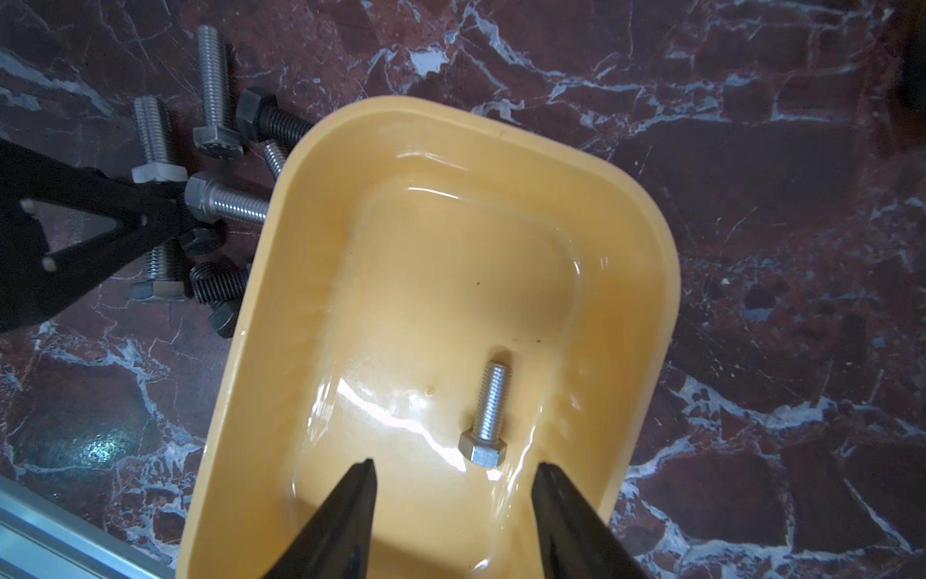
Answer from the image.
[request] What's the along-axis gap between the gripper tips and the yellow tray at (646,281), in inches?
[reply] 2.4in.
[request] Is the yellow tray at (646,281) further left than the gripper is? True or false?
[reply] False.
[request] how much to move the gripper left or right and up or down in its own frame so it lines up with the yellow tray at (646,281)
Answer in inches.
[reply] Right by 3.1in, up by 1.2in.
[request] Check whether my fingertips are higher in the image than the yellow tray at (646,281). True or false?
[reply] False.
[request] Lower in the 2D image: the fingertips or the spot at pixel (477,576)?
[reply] The spot at pixel (477,576).
